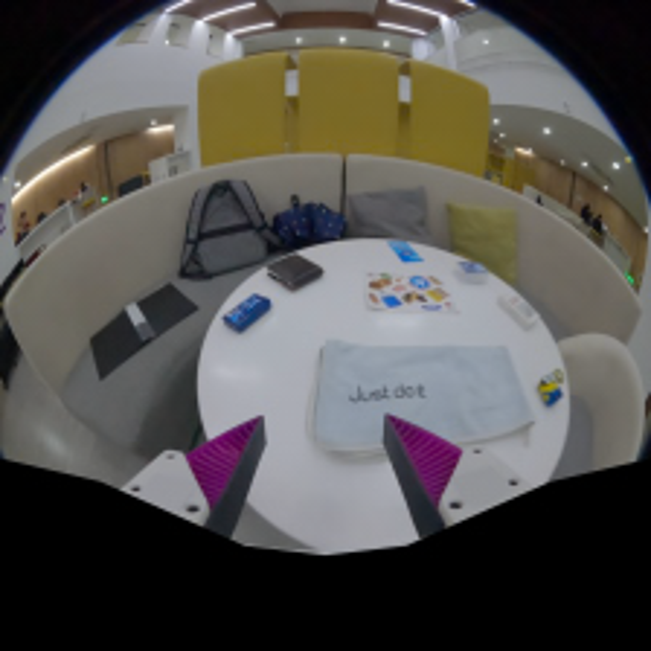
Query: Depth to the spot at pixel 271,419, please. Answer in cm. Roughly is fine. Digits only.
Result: 34
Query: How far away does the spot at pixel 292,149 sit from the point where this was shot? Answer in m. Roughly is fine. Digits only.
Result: 1.22
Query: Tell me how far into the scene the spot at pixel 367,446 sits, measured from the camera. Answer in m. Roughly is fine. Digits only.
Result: 0.31
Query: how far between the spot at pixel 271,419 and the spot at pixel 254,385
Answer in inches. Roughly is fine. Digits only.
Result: 3
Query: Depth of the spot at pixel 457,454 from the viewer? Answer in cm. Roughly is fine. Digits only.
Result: 10
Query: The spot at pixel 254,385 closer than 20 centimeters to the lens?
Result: No.
